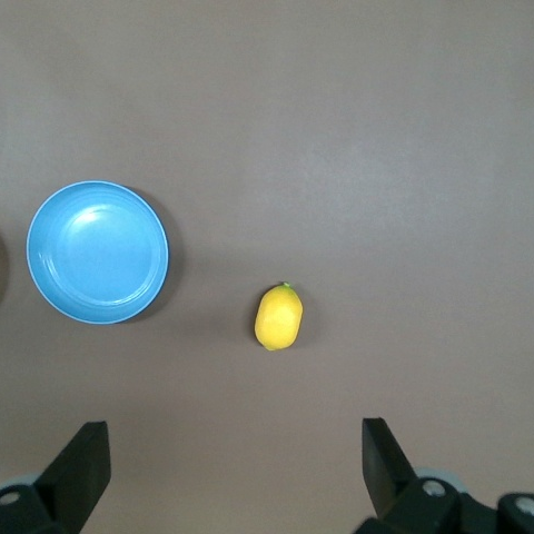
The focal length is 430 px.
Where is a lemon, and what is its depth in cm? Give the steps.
Location: (278, 319)
Edge pixels: (271, 349), (287, 284)
Apparent span = sqrt((287 - 271)**2 + (349 - 284)**2) = 67 px
Actual span ~ 8.9 cm
Depth = focal length * actual span / apparent span = 430 * 8.9 / 67 = 57.1 cm
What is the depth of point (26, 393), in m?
0.66
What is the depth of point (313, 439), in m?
0.64
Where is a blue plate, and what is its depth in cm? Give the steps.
Location: (98, 247)
Edge pixels: (97, 181), (97, 323)
Apparent span = 323 - 181 = 142 px
Actual span ~ 20.0 cm
Depth = focal length * actual span / apparent span = 430 * 20.0 / 142 = 60.6 cm
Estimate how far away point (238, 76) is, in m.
0.58
